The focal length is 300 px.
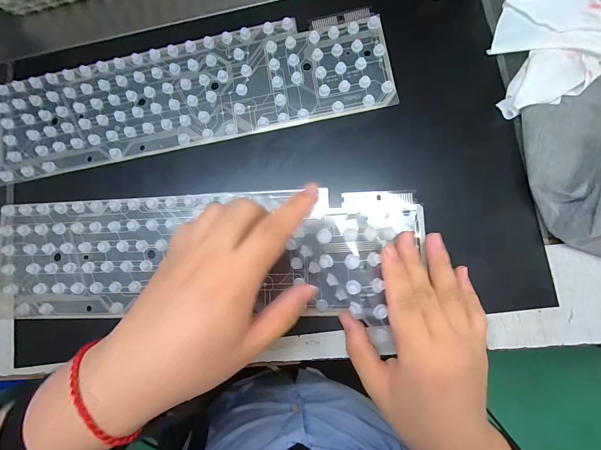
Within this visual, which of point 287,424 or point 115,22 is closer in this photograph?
point 287,424

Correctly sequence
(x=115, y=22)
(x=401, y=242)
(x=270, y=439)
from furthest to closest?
1. (x=115, y=22)
2. (x=270, y=439)
3. (x=401, y=242)

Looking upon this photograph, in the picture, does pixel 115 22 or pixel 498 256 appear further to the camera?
pixel 115 22

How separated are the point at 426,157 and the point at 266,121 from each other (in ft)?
0.498

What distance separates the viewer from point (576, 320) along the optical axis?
0.778 ft

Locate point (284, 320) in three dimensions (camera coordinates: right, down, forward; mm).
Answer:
(-10, 65, 200)

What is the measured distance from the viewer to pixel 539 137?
0.255 metres

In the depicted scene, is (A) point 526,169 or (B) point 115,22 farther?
(B) point 115,22

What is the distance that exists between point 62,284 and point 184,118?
0.198 meters

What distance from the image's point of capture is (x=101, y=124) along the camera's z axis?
0.313 metres

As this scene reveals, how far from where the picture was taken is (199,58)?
31.3cm

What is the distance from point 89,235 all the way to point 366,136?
281 mm

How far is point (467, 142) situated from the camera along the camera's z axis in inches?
10.59

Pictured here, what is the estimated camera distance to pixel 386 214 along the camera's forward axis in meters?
0.257

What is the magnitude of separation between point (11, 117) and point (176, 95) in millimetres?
188

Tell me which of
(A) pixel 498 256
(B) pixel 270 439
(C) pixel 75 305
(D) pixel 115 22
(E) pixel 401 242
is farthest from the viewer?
(D) pixel 115 22

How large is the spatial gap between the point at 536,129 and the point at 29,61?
1.755 ft

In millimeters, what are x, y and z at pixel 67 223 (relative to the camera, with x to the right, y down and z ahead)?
(-229, -1, 298)

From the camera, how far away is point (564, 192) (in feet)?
0.793

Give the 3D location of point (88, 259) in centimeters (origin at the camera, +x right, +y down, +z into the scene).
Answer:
(-20.4, 3.3, 29.0)

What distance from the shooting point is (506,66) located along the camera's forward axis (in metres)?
0.275

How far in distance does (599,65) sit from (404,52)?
16.5cm

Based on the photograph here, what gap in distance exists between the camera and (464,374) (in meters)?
0.198
